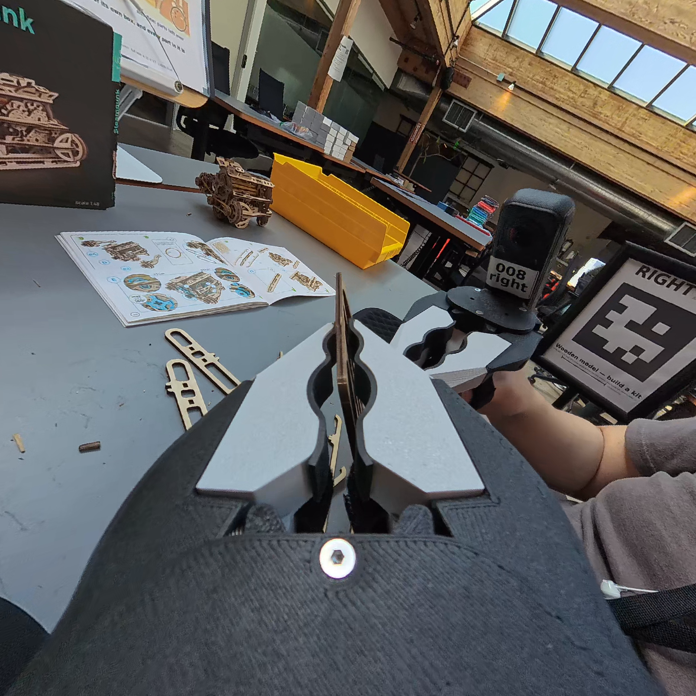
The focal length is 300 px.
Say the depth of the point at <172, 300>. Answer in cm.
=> Approximately 28.8 cm.
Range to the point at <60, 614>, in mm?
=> That's 121 mm.
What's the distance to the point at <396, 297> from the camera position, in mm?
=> Roughly 603 mm.
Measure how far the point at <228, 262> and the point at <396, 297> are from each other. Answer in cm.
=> Just about 33.0 cm.
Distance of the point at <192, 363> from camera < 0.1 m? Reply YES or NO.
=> NO.
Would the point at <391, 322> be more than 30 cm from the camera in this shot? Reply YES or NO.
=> YES.
